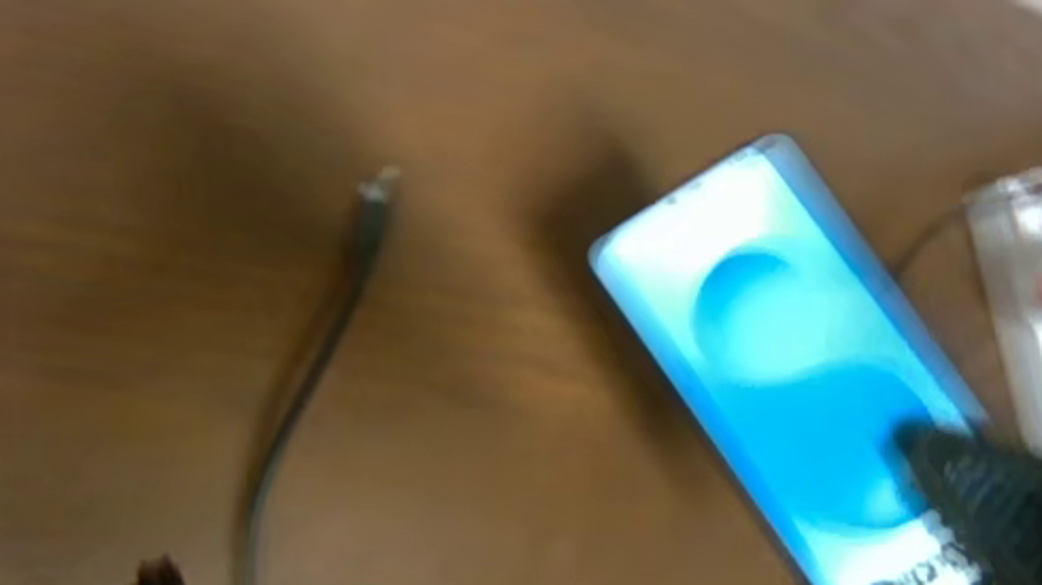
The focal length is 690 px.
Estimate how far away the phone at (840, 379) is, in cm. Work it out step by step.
Real span ≈ 7.8 cm
Edge pixels: (723, 460), (919, 325)
Span in the image = √((919 - 723)² + (460 - 325)²) = 238 px
Depth = focal length × real span / span in the image = 690 × 7.8 / 238 = 22.6 cm
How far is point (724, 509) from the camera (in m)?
0.314
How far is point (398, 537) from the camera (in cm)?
24.2
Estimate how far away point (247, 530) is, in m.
0.220
